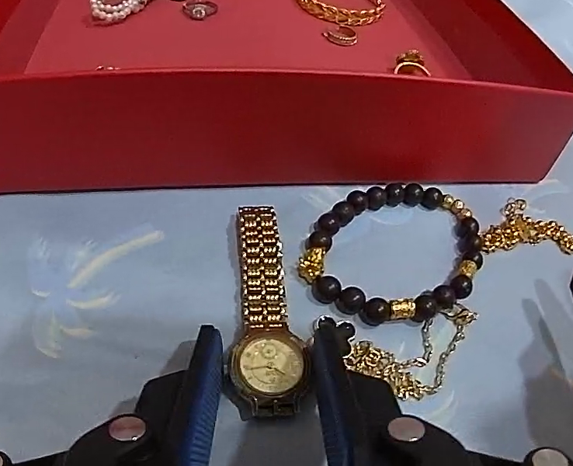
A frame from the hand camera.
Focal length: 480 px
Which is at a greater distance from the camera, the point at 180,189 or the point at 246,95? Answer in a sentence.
In this photo, of the point at 180,189 and the point at 246,95, the more distant one is the point at 180,189.
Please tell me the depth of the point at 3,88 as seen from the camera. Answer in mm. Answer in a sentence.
Measured from the camera, the point at 3,88 is 117 mm away.
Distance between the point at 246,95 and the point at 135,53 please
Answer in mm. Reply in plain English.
Straight-line distance, the point at 246,95 to the point at 135,53: 109 mm.
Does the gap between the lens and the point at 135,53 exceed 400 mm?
No.
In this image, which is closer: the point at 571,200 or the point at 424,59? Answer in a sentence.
Of the two, the point at 571,200 and the point at 424,59, the one nearest the camera is the point at 571,200.
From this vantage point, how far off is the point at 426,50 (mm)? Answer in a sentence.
Judging by eye, the point at 426,50 is 255 mm from the camera.
